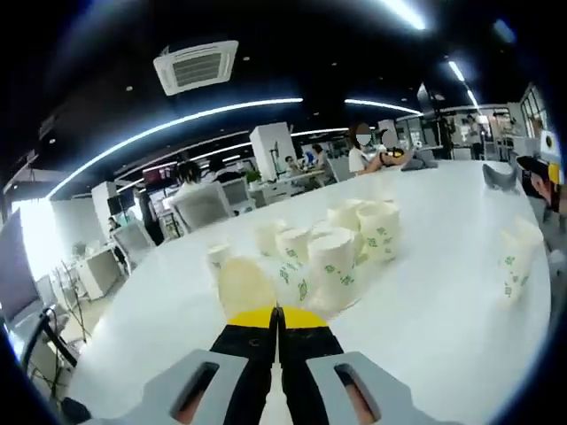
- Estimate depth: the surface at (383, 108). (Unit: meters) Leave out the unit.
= 3.99
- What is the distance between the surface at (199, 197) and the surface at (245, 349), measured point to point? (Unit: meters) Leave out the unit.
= 1.28
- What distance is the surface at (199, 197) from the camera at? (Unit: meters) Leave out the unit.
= 1.20
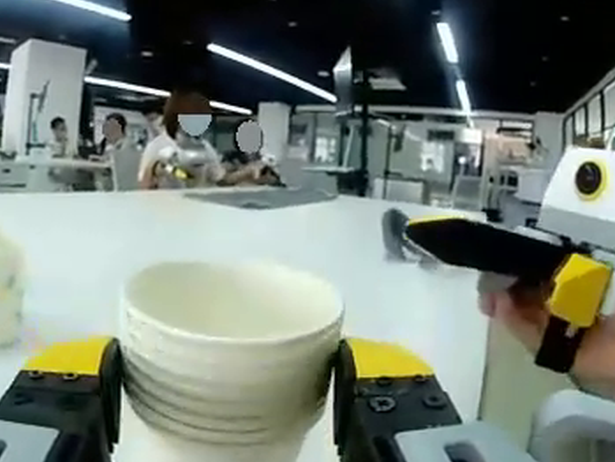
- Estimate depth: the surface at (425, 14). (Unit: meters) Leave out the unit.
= 3.39
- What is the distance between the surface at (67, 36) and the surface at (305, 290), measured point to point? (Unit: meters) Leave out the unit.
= 5.36
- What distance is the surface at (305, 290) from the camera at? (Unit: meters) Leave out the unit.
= 0.12
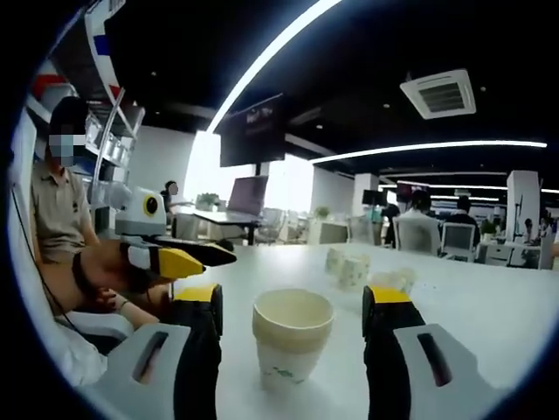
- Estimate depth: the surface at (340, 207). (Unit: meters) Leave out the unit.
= 6.33
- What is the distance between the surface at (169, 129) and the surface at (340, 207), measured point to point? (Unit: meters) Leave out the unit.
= 6.01
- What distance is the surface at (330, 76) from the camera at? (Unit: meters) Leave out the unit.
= 2.23
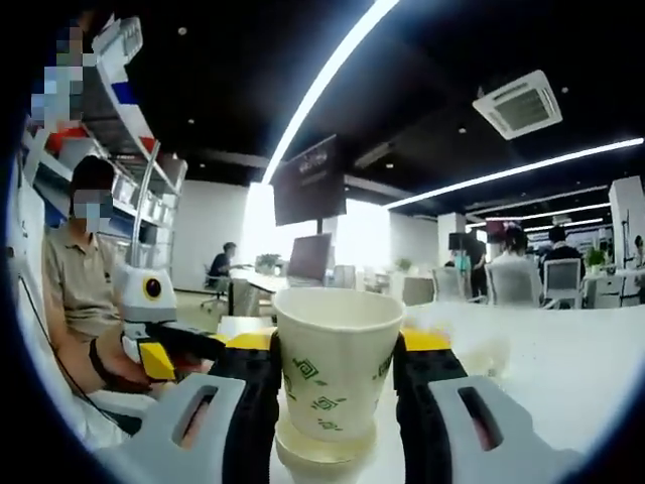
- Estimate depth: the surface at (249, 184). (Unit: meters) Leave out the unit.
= 5.10
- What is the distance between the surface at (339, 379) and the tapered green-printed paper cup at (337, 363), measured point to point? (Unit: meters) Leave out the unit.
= 0.01
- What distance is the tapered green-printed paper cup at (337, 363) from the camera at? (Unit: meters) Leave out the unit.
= 0.08
